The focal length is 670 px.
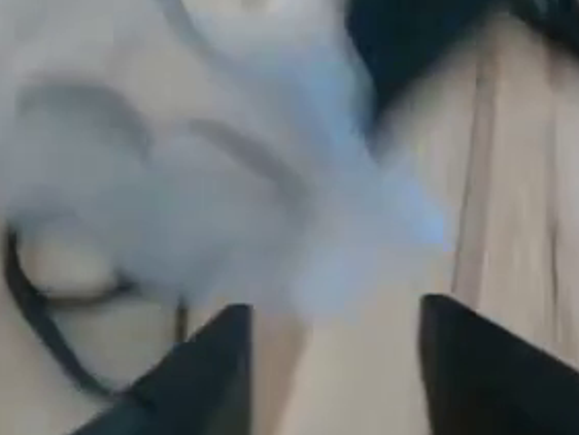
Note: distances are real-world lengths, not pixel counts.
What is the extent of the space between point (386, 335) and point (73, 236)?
15.1cm

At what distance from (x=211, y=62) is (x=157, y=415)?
1.064 feet

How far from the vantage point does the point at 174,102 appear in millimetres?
343

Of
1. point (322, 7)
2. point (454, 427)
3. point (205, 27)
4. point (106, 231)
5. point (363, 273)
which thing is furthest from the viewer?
point (322, 7)

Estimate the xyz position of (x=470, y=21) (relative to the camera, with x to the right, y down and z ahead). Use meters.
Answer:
(0.030, -0.032, 0.110)

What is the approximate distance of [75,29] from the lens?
1.115 feet

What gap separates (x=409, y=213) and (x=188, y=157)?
12.9cm

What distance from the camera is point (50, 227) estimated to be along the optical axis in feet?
0.90

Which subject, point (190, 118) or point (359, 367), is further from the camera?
point (190, 118)

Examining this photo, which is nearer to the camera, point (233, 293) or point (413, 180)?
point (233, 293)

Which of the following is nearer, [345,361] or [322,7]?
[345,361]

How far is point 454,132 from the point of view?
1.442 ft

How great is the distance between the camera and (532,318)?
0.37m

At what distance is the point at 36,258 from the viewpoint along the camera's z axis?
26.3 centimetres

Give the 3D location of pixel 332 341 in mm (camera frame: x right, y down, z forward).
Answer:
(19, 56, 305)

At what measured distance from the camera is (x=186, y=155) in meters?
0.33

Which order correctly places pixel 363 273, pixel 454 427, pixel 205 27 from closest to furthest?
1. pixel 454 427
2. pixel 363 273
3. pixel 205 27

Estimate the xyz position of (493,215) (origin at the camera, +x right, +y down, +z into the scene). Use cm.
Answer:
(12.4, -0.1, 41.1)

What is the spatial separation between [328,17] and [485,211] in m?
0.16

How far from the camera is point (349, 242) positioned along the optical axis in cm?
34.4

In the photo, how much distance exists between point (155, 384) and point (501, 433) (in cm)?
3.9

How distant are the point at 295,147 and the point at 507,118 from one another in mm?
193

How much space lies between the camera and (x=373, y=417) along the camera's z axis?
0.29 m
